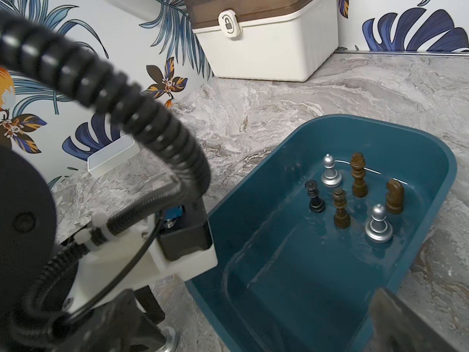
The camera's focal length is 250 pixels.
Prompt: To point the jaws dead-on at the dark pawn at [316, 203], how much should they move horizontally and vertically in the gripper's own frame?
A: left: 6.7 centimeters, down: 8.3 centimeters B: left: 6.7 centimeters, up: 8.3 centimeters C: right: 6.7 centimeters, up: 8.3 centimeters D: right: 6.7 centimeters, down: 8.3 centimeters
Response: D: right: 6.7 centimeters, down: 8.3 centimeters

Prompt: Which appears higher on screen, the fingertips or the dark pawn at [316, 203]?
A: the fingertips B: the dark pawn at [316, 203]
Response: B: the dark pawn at [316, 203]

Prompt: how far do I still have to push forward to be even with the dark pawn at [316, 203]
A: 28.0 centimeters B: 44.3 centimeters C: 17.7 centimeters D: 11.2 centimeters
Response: C: 17.7 centimeters

